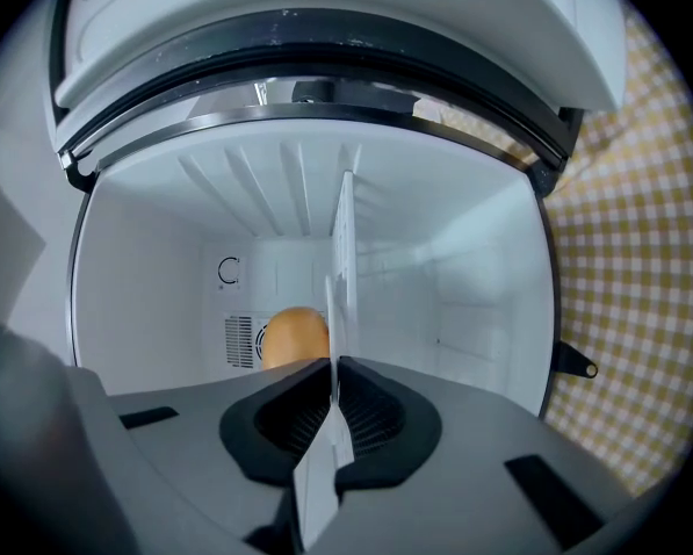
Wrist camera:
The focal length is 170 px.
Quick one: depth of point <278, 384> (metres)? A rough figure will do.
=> About 0.07 m
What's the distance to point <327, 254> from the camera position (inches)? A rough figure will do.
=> About 11 in
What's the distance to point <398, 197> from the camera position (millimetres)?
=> About 165 mm
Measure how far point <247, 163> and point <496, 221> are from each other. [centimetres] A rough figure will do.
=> About 24 cm
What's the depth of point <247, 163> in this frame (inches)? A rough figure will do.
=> About 4 in
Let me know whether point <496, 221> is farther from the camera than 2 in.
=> Yes
